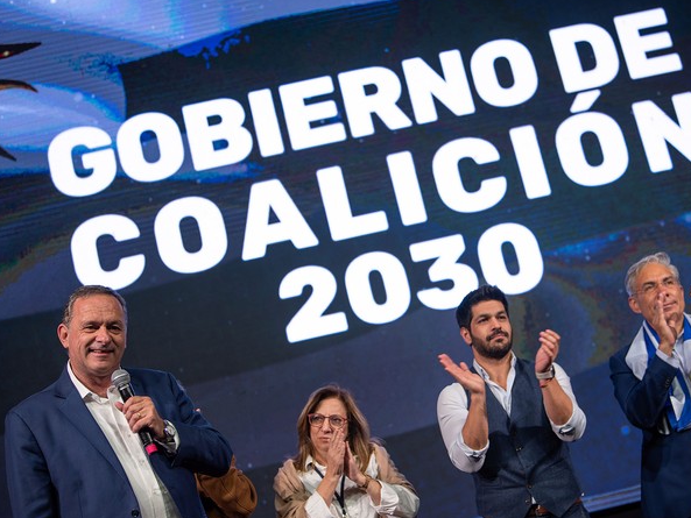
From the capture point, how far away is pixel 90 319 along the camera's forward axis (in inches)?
110

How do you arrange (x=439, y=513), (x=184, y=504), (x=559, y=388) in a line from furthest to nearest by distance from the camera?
(x=439, y=513), (x=559, y=388), (x=184, y=504)

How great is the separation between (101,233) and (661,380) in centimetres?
260

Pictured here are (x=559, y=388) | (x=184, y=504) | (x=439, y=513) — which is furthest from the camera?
(x=439, y=513)

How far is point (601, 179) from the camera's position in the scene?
4.60m

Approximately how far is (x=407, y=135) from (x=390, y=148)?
0.34ft

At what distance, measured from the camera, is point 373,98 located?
4641 millimetres

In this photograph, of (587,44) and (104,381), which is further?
(587,44)

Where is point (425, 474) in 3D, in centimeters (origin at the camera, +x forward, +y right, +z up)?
(437, 37, -99)

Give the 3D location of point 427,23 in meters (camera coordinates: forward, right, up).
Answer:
(4.71, 0.40, 1.17)

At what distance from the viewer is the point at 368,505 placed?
338 cm

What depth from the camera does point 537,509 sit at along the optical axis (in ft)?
10.5

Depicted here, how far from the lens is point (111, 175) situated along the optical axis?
453 centimetres

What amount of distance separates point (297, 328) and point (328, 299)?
0.20 meters

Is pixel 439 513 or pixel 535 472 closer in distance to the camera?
pixel 535 472

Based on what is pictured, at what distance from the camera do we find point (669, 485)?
11.0 ft

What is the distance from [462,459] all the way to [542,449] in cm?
30

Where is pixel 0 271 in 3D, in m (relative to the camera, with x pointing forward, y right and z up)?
(4.42, -1.59, -0.06)

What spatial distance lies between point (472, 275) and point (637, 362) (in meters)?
1.10

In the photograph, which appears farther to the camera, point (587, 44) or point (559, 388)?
point (587, 44)

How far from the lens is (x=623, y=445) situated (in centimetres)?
439

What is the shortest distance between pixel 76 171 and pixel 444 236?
1771mm

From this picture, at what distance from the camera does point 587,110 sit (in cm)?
467
